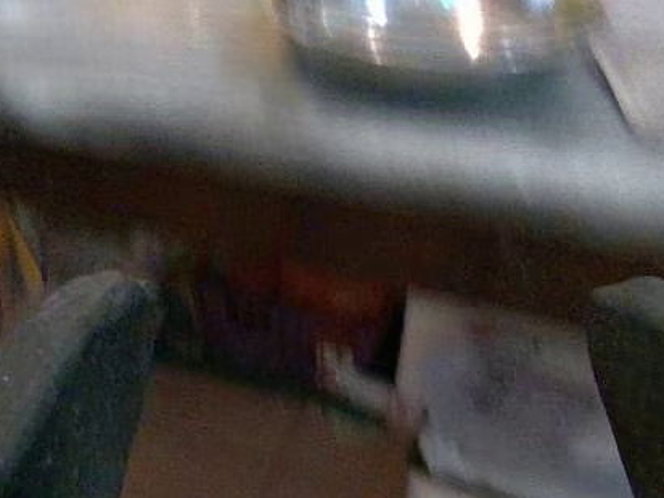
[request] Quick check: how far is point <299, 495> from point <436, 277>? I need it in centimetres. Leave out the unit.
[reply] 72.6
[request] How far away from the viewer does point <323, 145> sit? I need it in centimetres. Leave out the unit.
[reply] 25.4
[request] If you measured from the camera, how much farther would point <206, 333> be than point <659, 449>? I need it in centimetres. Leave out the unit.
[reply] 98.2
